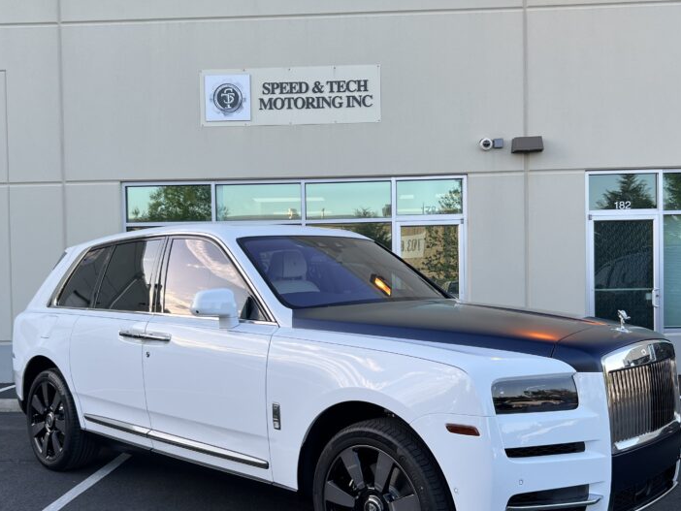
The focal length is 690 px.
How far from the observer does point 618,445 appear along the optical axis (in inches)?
126

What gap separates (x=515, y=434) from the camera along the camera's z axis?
2.96m

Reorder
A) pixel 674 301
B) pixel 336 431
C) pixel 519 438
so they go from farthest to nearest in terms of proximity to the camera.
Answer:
pixel 674 301 → pixel 336 431 → pixel 519 438

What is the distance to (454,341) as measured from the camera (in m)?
3.33

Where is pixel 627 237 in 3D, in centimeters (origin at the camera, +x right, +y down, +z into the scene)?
(445, -28, 1083)

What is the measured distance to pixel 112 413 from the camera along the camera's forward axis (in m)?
4.83

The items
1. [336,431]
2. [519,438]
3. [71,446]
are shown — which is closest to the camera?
[519,438]

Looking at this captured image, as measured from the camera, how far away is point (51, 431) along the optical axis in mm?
5510

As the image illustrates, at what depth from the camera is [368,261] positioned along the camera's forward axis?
16.1ft

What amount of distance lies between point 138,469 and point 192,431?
1.72 meters

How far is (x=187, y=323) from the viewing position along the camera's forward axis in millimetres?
4312

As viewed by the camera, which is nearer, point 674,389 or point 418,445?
point 418,445

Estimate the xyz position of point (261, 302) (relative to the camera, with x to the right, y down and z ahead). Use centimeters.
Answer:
(-46, 27, 403)

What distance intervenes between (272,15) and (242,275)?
789cm

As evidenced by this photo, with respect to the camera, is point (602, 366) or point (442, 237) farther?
point (442, 237)

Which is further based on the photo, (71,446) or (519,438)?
(71,446)

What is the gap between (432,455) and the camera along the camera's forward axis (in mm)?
3111

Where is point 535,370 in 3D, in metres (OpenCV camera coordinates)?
(0.87, 0.52, 3.09)

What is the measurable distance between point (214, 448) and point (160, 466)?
1861 mm

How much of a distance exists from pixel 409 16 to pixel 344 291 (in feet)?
25.4

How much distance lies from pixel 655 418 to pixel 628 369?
1.28 feet

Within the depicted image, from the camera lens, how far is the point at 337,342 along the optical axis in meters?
3.55

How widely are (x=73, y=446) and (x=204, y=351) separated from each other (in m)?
1.95
